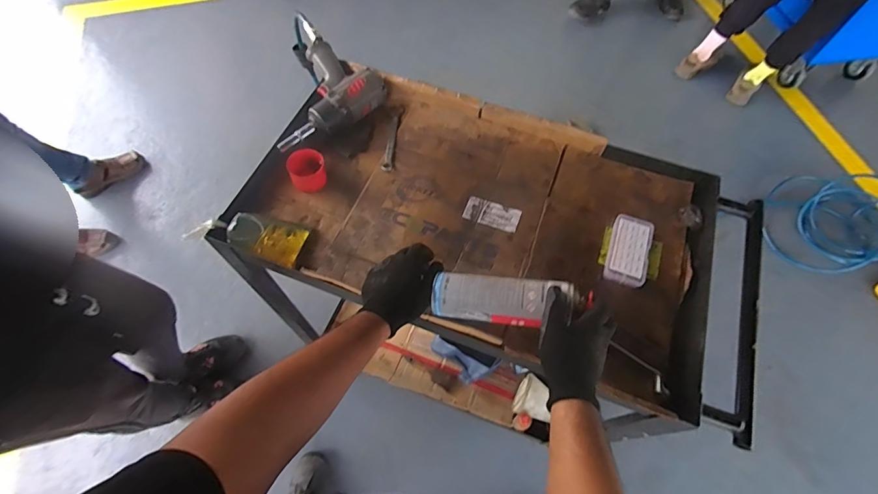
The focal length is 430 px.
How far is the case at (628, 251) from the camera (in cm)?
73.3
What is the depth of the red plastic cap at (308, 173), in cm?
79.6
